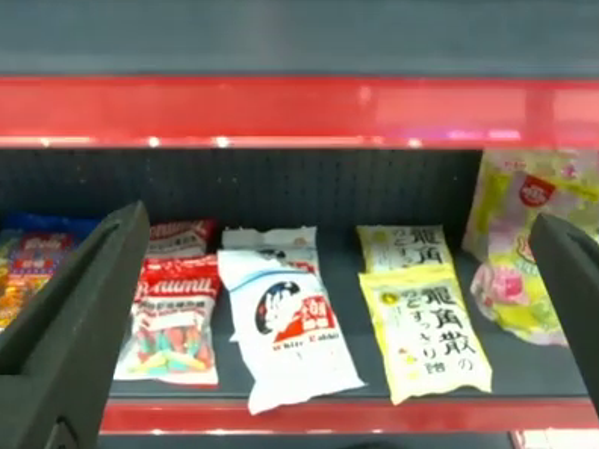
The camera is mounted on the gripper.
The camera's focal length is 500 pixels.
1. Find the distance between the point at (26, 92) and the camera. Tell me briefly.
The camera is 294 millimetres from the point at (26, 92).
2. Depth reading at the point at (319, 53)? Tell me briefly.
About 310 millimetres from the camera.
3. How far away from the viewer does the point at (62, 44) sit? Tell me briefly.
Around 319 millimetres.
